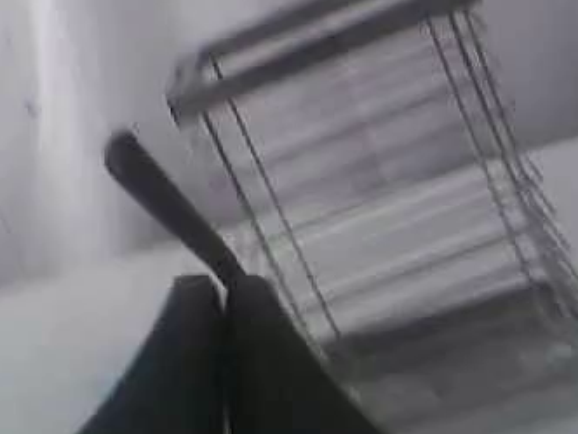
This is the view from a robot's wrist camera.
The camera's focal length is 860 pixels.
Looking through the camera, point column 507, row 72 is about 77.6 centimetres away.
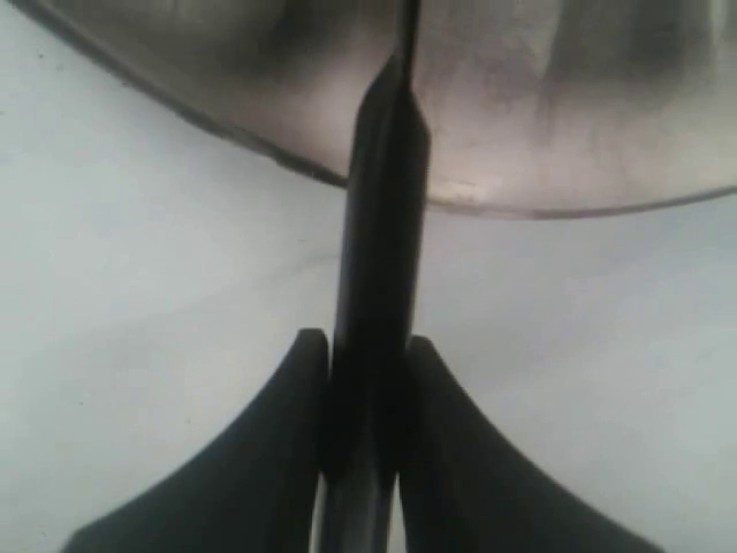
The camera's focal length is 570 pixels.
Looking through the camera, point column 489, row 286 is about 16.4 centimetres away.
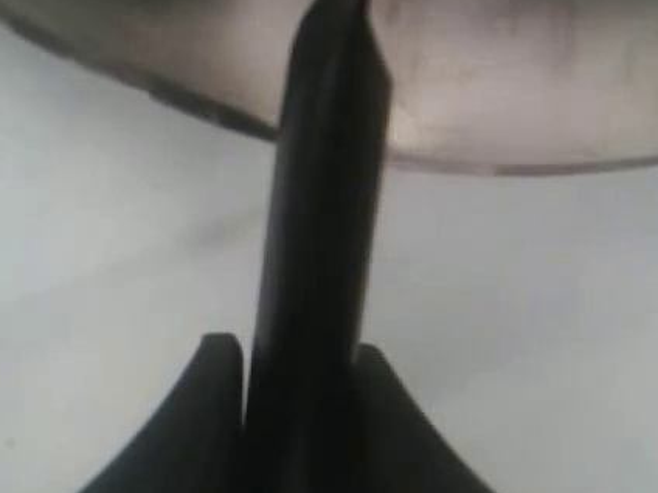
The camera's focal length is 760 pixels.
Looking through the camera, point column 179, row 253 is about 14.4 centimetres away.
